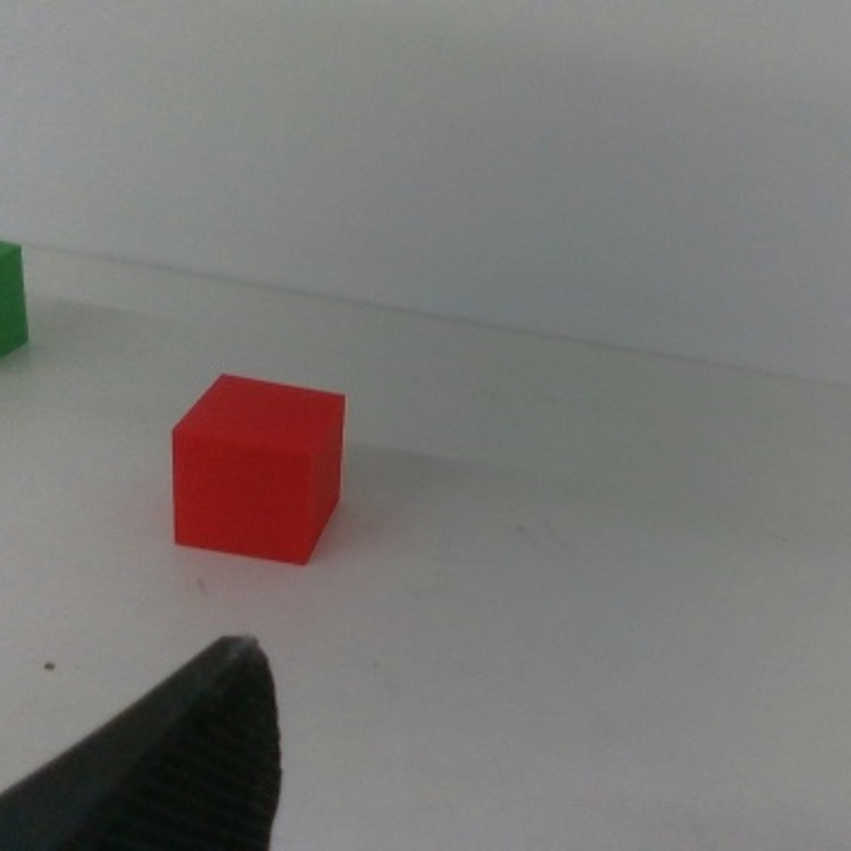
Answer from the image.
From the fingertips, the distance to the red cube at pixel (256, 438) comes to 299mm.
